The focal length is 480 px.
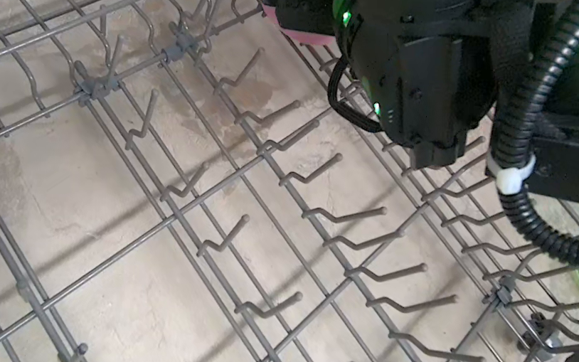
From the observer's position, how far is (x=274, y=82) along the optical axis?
446mm

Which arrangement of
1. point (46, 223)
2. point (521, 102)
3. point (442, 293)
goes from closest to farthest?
point (521, 102) → point (46, 223) → point (442, 293)

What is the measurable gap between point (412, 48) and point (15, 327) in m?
0.26

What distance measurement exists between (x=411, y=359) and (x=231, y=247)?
165 mm

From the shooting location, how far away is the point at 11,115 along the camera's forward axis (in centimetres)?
33.4

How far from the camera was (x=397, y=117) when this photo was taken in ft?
0.76

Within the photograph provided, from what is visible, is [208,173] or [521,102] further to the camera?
[208,173]

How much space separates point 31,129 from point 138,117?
0.08m

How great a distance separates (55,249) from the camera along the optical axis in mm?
318

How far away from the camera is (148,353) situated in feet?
1.05

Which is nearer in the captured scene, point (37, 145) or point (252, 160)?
point (37, 145)

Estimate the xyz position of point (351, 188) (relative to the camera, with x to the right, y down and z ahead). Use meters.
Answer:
(0.052, 0.005, 0.436)

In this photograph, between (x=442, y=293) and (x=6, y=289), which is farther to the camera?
(x=442, y=293)

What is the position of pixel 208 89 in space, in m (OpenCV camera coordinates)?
(-0.073, -0.077, 0.413)

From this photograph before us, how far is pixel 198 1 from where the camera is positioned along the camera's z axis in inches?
17.54

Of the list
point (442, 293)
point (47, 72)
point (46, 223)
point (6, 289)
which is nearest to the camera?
point (6, 289)

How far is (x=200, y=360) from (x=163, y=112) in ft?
0.60

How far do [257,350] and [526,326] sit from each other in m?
0.24

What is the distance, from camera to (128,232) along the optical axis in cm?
34.3

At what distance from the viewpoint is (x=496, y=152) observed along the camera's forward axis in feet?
0.65

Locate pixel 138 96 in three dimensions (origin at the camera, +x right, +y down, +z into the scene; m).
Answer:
(-0.126, -0.066, 0.380)

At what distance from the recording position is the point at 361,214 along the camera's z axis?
0.40 m

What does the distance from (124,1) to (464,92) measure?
0.30m
